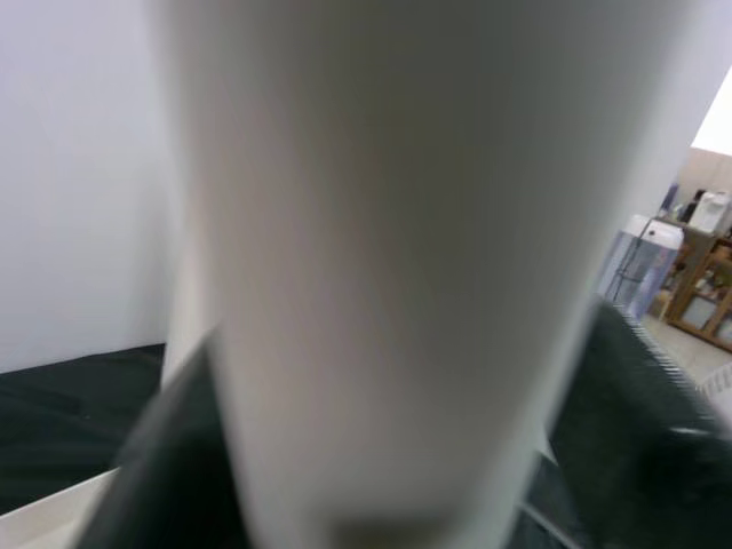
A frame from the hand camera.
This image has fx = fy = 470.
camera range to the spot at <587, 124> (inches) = 2.4
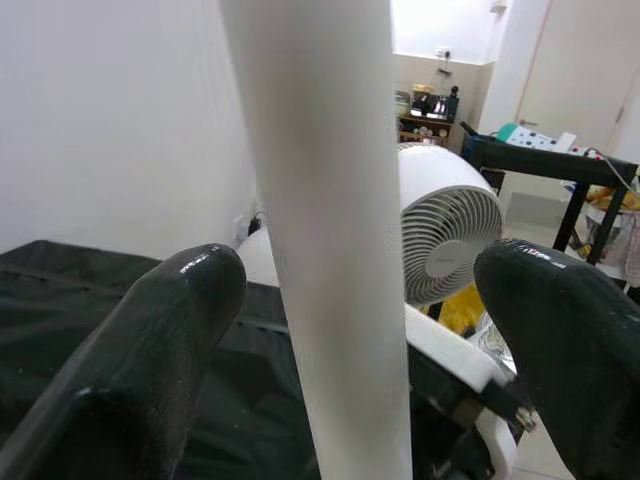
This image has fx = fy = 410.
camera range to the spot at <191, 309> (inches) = 2.9
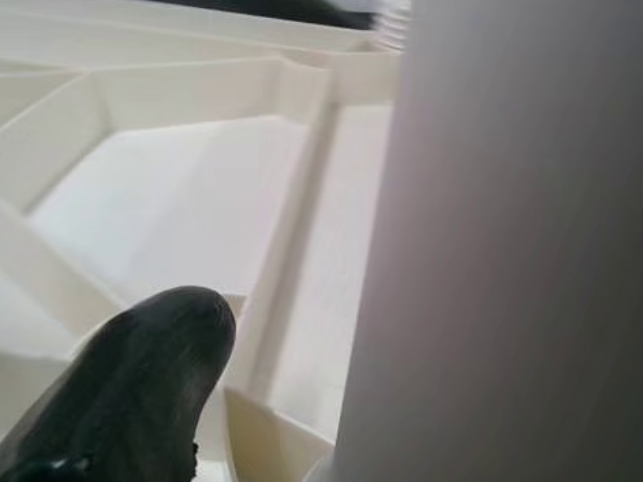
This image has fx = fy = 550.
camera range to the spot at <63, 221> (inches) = 7.4
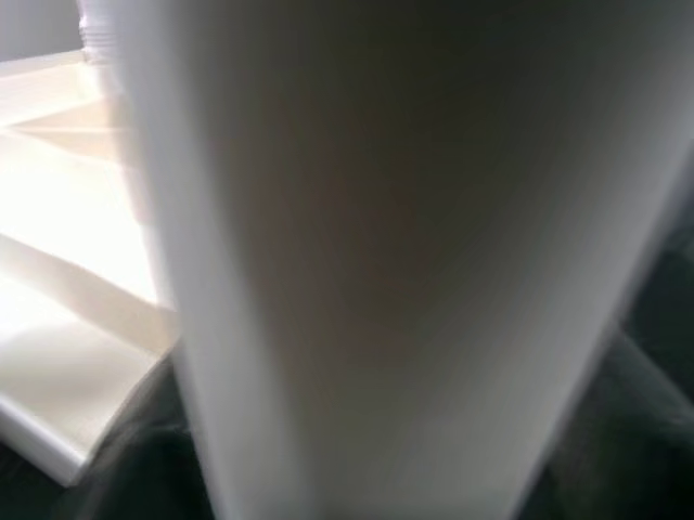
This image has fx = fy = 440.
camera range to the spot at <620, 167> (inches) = 2.3
